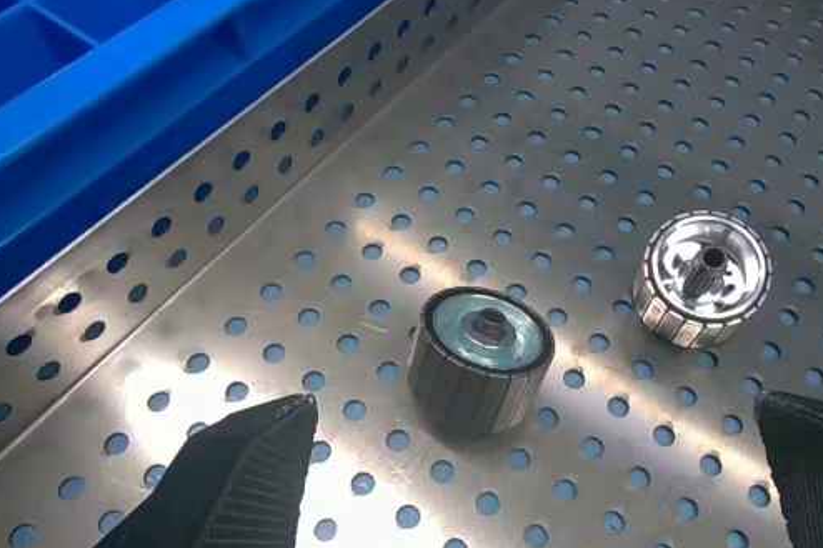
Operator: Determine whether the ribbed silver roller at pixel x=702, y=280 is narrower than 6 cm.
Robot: Yes
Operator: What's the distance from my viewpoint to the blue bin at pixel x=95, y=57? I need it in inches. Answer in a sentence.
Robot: From the viewpoint of this photo, the blue bin at pixel x=95, y=57 is 7.0 in away.
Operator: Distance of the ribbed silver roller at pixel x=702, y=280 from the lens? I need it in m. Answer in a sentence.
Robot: Seen from the camera, the ribbed silver roller at pixel x=702, y=280 lies at a depth of 0.211 m.
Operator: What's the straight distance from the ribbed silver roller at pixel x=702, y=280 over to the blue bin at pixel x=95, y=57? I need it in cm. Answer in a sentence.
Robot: A string stretched from the ribbed silver roller at pixel x=702, y=280 to the blue bin at pixel x=95, y=57 would measure 19.0 cm.
